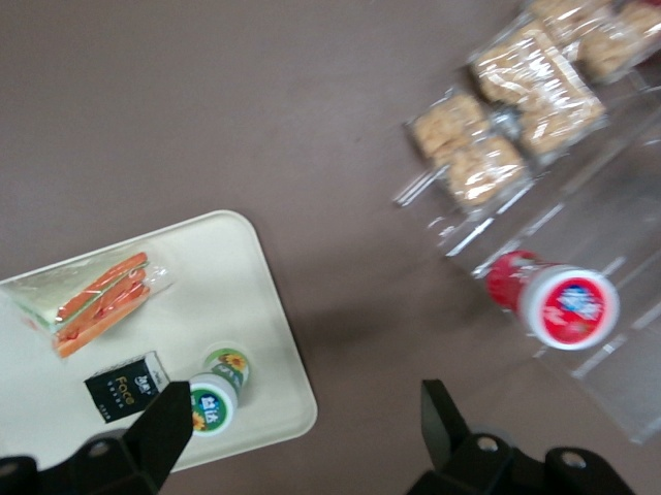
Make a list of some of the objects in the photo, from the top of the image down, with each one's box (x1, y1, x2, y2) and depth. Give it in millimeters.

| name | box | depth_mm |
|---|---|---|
| packaged sandwich | [470, 16, 605, 164] | 350 |
| clear plastic container | [406, 62, 661, 442] | 412 |
| white tray | [0, 211, 317, 470] | 429 |
| packaged sandwich | [2, 246, 172, 358] | 343 |
| red canister | [486, 251, 620, 350] | 252 |
| green canister | [190, 348, 250, 436] | 355 |
| small black box | [85, 352, 169, 423] | 417 |

